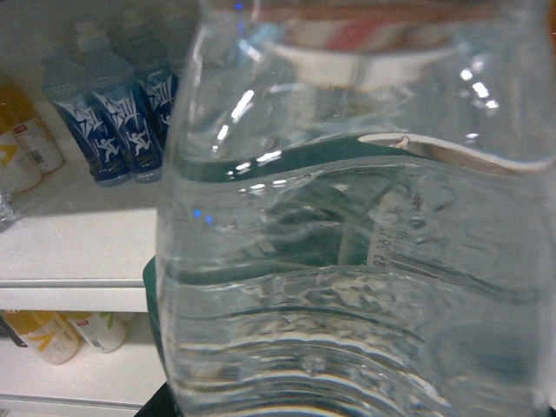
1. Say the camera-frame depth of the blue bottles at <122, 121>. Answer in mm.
Around 494 mm.
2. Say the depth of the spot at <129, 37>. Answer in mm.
Around 483 mm.
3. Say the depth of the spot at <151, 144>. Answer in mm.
Around 531 mm.
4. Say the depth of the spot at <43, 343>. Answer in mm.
Around 626 mm.
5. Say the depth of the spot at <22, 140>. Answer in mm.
Around 615 mm.
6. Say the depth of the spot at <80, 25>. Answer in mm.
Around 461 mm.
